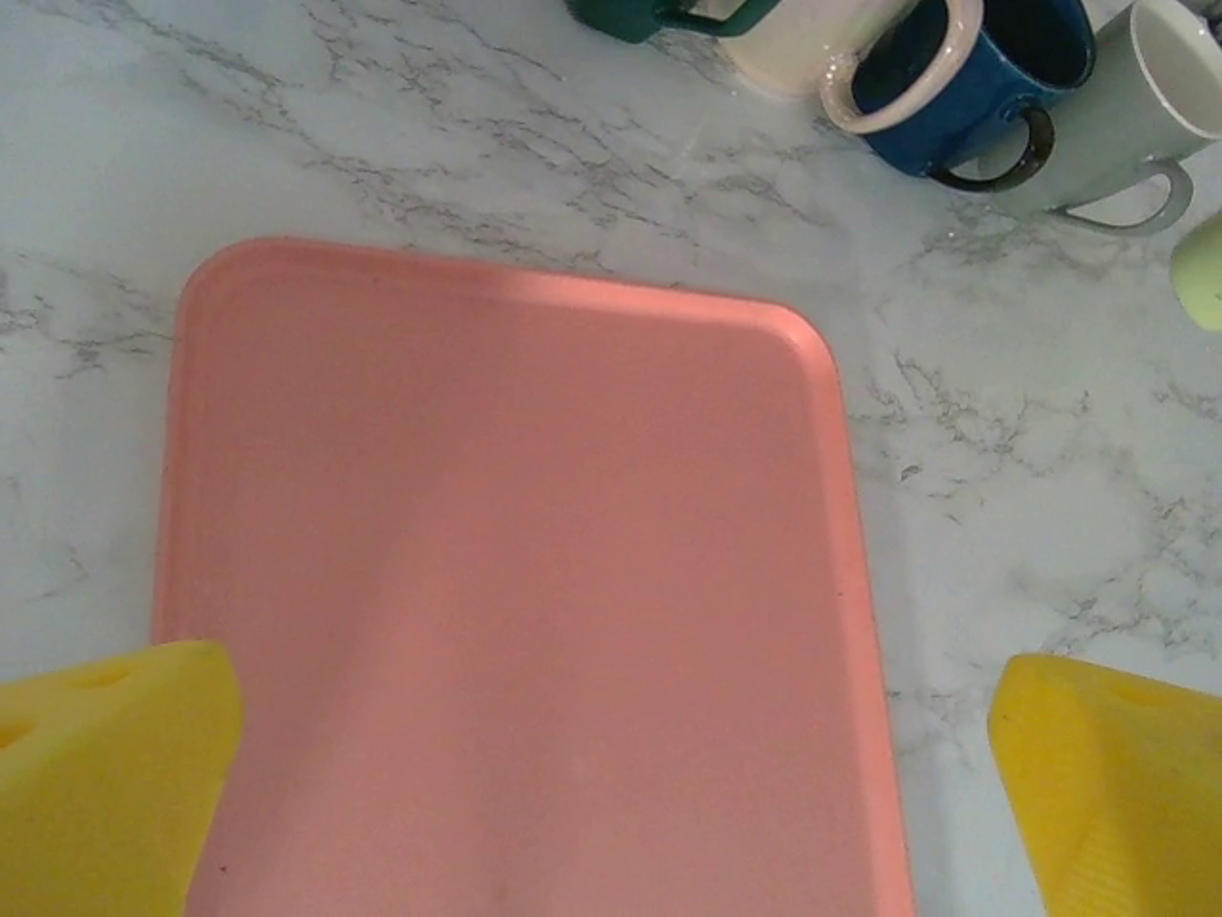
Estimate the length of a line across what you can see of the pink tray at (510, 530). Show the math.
Actual size ≈ 27.1 cm
Edges: (161, 578), (865, 578)
Apparent size = 865 − 161 = 704 px
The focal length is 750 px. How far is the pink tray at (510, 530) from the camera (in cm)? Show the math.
Depth = focal length × actual size / apparent size = 750 × 27.1 / 704 = 28.9 cm
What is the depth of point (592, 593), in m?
0.285
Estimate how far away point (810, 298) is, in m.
0.369
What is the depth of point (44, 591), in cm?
22.1
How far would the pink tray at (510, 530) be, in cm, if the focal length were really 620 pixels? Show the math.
Depth = focal length × actual size / apparent size = 620 × 27.1 / 704 = 23.9 cm
